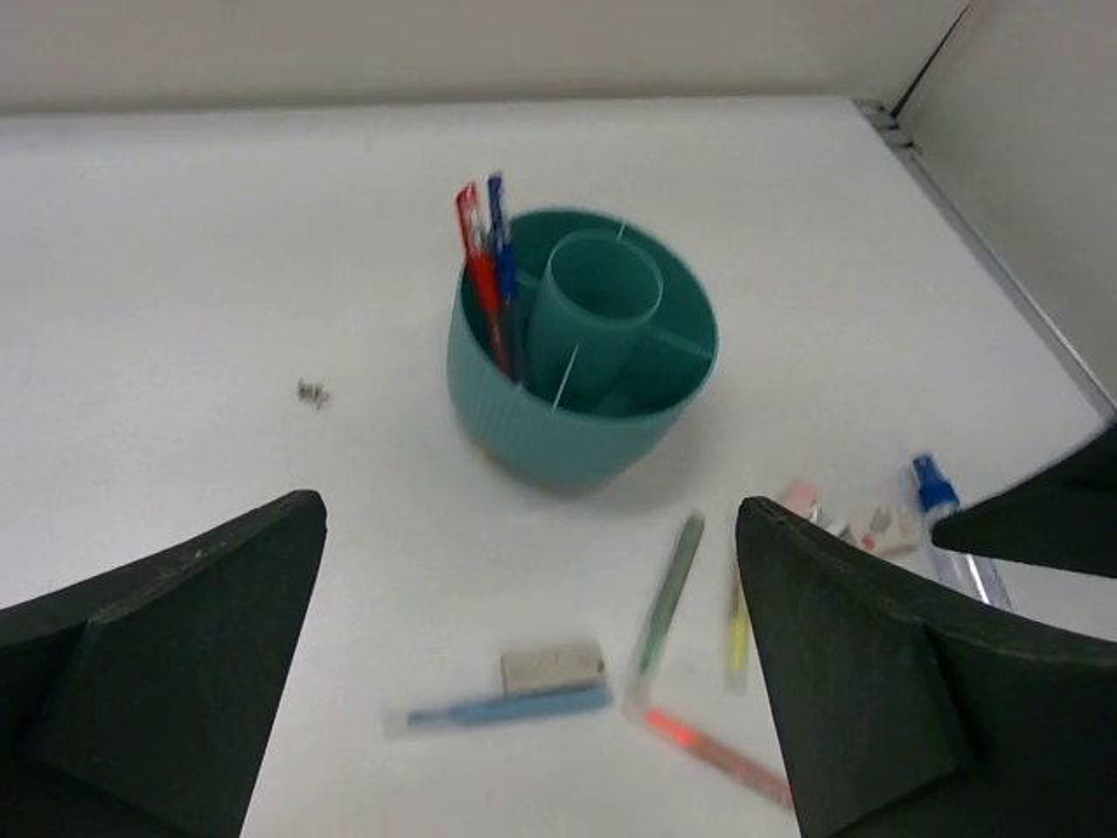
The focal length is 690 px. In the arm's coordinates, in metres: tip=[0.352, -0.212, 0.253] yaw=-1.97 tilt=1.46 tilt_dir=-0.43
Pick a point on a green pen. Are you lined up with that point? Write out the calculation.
Green pen: at (665, 606)
Where the gripper would land if it went straight down: (421, 708)
Error right in the image ≈ 0.132 m
Error up in the image ≈ 0.060 m
Image right, in the arm's axes = (cos(yaw), sin(yaw)) = (cos(-1.97), sin(-1.97)) = (-0.389, -0.921)
Image up, in the arm's axes = (-sin(yaw), cos(yaw)) = (0.921, -0.389)
Move = error right × image right + error up × image up = 0.132 × (-0.389, -0.921) + 0.060 × (0.921, -0.389) = (0.004, -0.145) m
New position = tip + move = (0.352, -0.212) + (0.004, -0.145) = (0.356, -0.357) m
Length of the move = √(0.004² + (-0.145)²) = 0.145 m
Lined up (within 0.02 m)? 0.145 ≥ 0.02, so no
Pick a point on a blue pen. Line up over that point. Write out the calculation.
Blue pen: at (501, 234)
Where the gripper would land if it went straight down: (421, 708)
Error right in the image ≈ 0.008 m
Error up in the image ≈ 0.213 m
Image right, in the arm's axes = (cos(yaw), sin(yaw)) = (cos(-1.97), sin(-1.97)) = (-0.389, -0.921)
Image up, in the arm's axes = (-sin(yaw), cos(yaw)) = (0.921, -0.389)
Move = error right × image right + error up × image up = 0.008 × (-0.389, -0.921) + 0.213 × (0.921, -0.389) = (0.193, -0.090) m
New position = tip + move = (0.352, -0.212) + (0.193, -0.090) = (0.545, -0.302) m
Length of the move = √(0.193² + (-0.090)²) = 0.213 m
Lined up already (within 0.02 m)? 0.213 ≥ 0.02, so no
